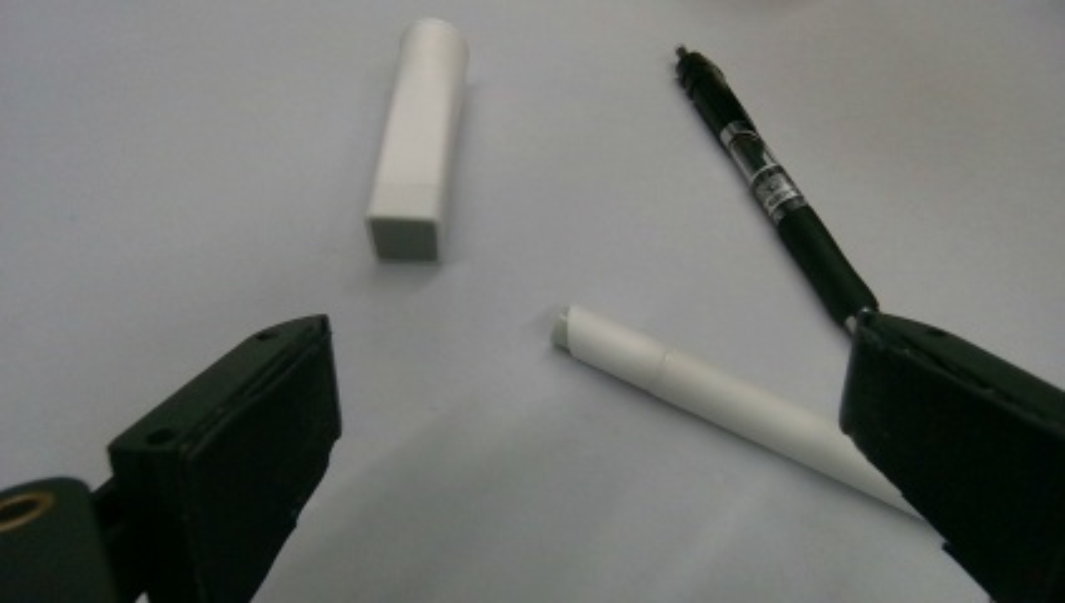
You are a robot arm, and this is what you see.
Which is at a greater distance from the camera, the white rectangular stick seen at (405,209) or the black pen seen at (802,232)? the black pen
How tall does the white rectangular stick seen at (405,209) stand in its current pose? 2.4 centimeters
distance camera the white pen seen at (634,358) 13.5 centimeters
